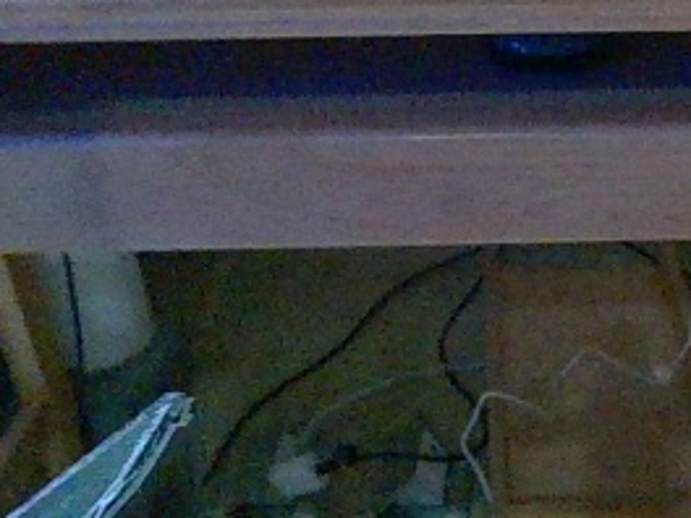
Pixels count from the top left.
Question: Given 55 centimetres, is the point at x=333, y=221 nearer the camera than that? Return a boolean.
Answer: True

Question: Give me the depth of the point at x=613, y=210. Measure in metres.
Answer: 0.365 metres.

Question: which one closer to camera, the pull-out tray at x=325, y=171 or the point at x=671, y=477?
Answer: The pull-out tray at x=325, y=171.

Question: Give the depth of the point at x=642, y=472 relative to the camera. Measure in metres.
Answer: 1.016 metres.

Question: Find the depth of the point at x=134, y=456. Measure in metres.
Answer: 0.093 metres.

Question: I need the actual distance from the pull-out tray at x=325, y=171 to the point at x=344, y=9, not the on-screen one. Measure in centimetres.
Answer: 6.1 centimetres.

